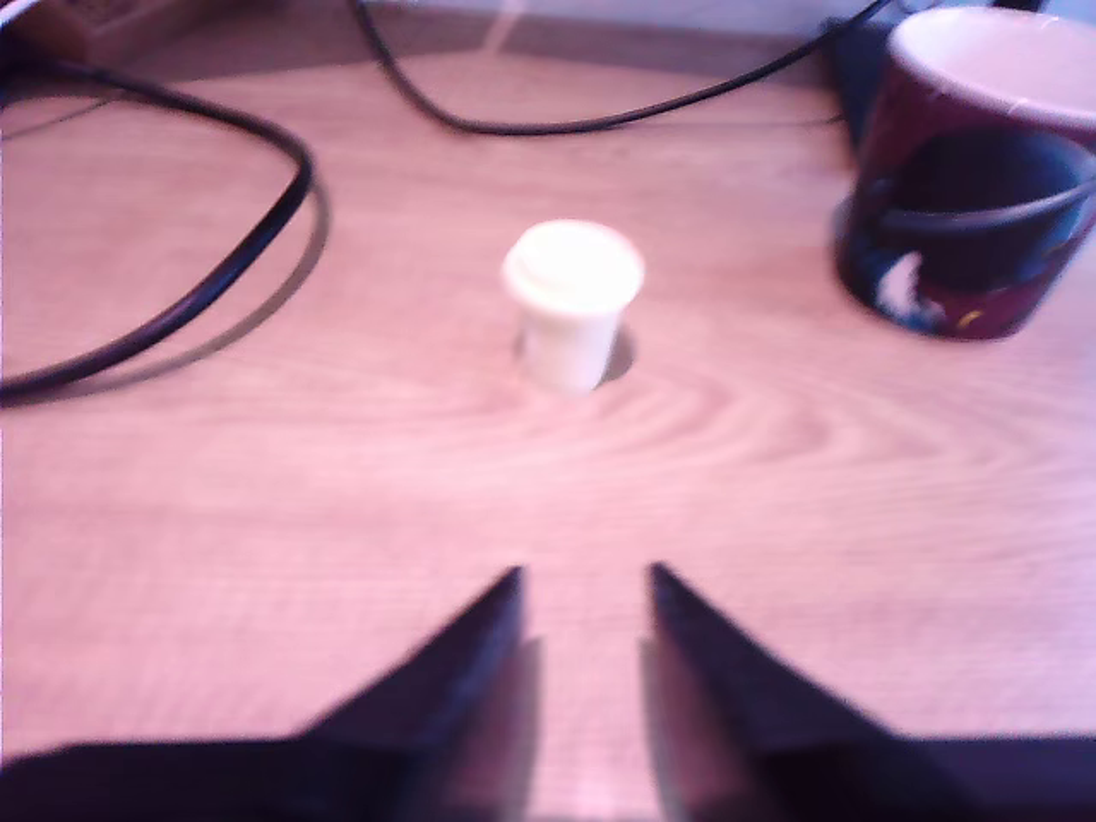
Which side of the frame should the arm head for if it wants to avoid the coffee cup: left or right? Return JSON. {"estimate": "left"}
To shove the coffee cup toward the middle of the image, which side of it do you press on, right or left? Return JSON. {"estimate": "right"}
